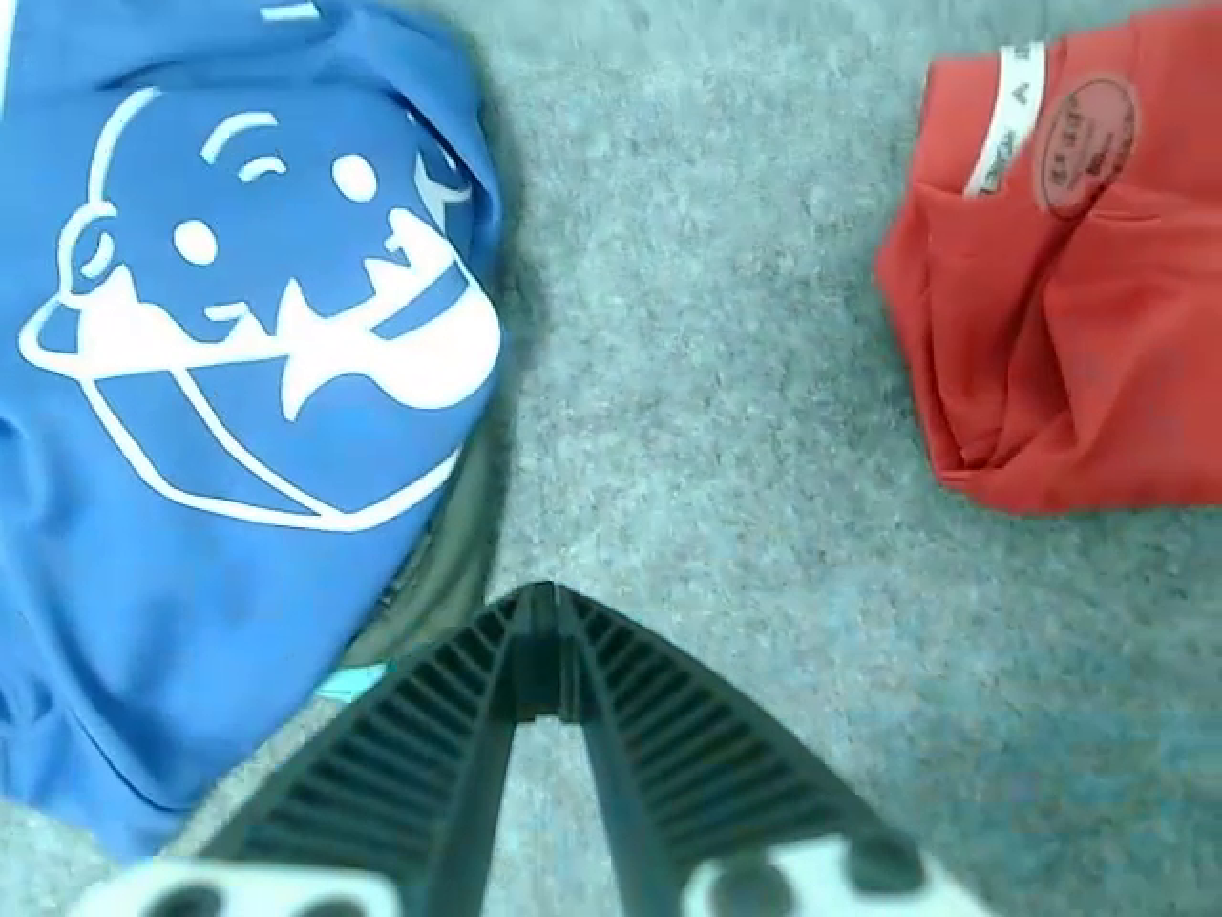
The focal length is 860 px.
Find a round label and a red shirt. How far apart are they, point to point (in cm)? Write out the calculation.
Round label: pixel (1083, 151), depth ≈ 21.2 cm
Red shirt: pixel (1051, 258), depth ≈ 22.0 cm
Difference in the image plane ≈ 2.5 cm
Depth difference = 22.0 - 21.2 = 0.8 cm
Distance = sqrt(difference in the image plane^2 + depth difference^2) = sqrt(2.5^2 + 0.8^2) = 2.6 cm
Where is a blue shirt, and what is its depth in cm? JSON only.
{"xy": [252, 199], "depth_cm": 22.5}
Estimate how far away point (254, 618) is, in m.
0.237
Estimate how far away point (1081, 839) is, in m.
0.231
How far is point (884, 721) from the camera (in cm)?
24.1
